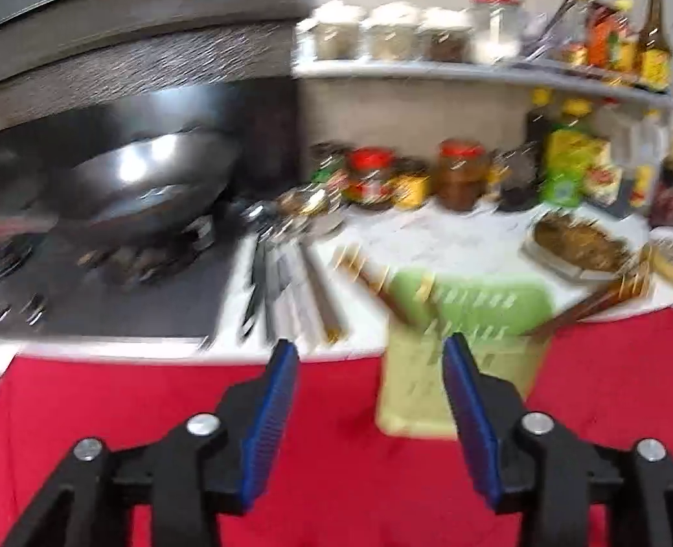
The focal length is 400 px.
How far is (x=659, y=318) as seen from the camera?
0.451 m

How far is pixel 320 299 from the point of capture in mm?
546

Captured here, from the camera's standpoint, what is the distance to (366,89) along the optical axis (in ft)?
2.300

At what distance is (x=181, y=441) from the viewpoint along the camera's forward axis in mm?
74

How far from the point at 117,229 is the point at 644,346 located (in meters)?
0.714

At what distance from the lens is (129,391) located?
0.403m

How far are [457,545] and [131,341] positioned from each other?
436 millimetres

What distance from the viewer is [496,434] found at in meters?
0.073

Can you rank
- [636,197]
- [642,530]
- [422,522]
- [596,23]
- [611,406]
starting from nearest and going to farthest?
[642,530] → [422,522] → [611,406] → [596,23] → [636,197]

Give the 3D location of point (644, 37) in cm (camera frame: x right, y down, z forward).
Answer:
(62.5, -48.1, 52.5)

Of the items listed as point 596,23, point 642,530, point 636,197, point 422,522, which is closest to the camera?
point 642,530

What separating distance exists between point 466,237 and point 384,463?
45.7 cm

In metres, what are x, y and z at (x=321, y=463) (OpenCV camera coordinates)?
(-0.016, 0.175, 0.339)

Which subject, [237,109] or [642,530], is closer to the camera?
[642,530]

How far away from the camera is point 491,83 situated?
69.0 centimetres

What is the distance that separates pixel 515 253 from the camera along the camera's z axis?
63.1 cm

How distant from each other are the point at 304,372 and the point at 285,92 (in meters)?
0.520

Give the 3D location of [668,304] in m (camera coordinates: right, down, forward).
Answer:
(0.533, 0.059, 0.481)

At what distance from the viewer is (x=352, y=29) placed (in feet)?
1.831

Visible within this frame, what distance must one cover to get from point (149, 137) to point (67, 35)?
0.295m

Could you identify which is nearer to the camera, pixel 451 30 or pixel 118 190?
pixel 451 30

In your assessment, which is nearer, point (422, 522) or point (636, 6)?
point (422, 522)

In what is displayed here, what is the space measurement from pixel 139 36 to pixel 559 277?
0.853 m
